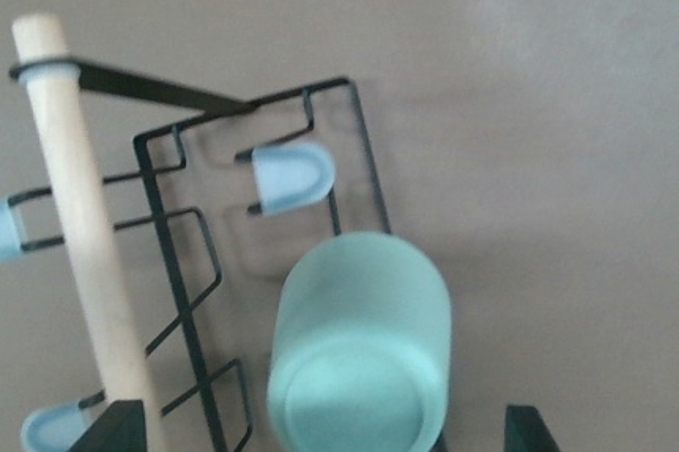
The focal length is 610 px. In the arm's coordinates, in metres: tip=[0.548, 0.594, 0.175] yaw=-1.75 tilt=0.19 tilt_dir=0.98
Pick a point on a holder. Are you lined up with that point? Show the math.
Holder: at (167, 232)
Spot straight below the gripper: (347, 388)
Offset right in the image ≈ -0.136 m
Offset up in the image ≈ 0.032 m
Image right, in the arm's axes = (cos(yaw), sin(yaw)) = (cos(-1.75), sin(-1.75)) = (-0.178, -0.984)
Image up, in the arm's axes = (-sin(yaw), cos(yaw)) = (0.984, -0.178)
Move = offset right · image right + offset up · image up = -0.136 · (-0.178, -0.984) + 0.032 · (0.984, -0.178) = (0.056, 0.128) m
Goal = tip + move = (0.548, 0.594) + (0.056, 0.128) = (0.604, 0.722) m
Length of the move = √(0.056² + 0.128²) = 0.140 m
Lined up (within 0.02 m)? 0.140 ≥ 0.02, so no
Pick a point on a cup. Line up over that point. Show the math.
Cup: at (359, 359)
Spot straight below the gripper: (347, 388)
Offset right in the image ≈ 0.003 m
Offset up in the image ≈ 0.009 m
Image right, in the arm's axes = (cos(yaw), sin(yaw)) = (cos(-1.75), sin(-1.75)) = (-0.178, -0.984)
Image up, in the arm's axes = (-sin(yaw), cos(yaw)) = (0.984, -0.178)
Move = offset right · image right + offset up · image up = 0.003 · (-0.178, -0.984) + 0.009 · (0.984, -0.178) = (0.008, -0.005) m
Goal = tip + move = (0.548, 0.594) + (0.008, -0.005) = (0.556, 0.589) m
Length of the move = √(0.008² + (-0.005)²) = 0.009 m
Already lined up (within 0.02 m)? 0.009 < 0.02, so yes
